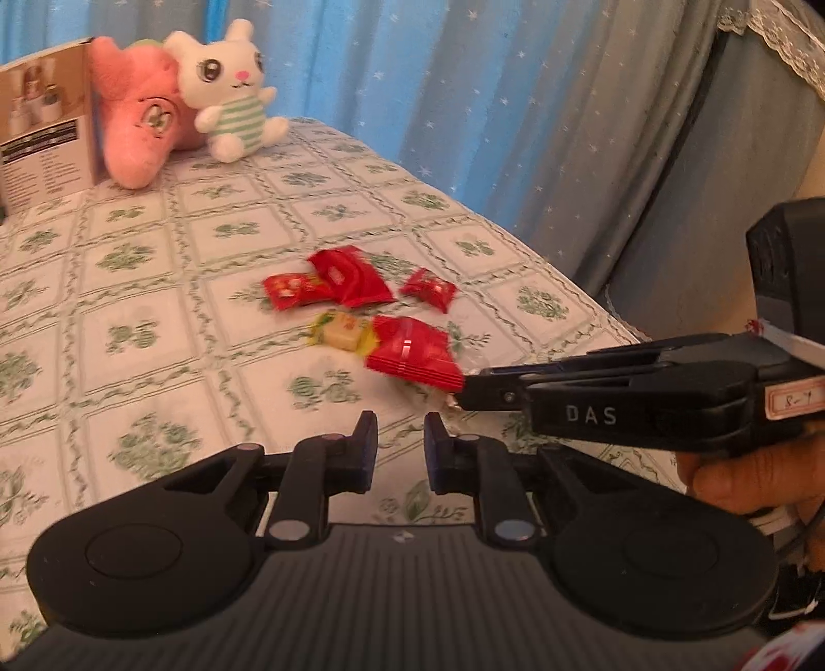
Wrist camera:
- What's the range from the camera to the small candy at pixel (287, 289)? A rough figure will do.
- 25 centimeters
- Work out how long the small candy at pixel (287, 289) is. A rough figure will do.
- 4 centimeters
- what is distance of the red snack packet at pixel (356, 283) to the camera
A rough figure will do.
- 26 centimeters
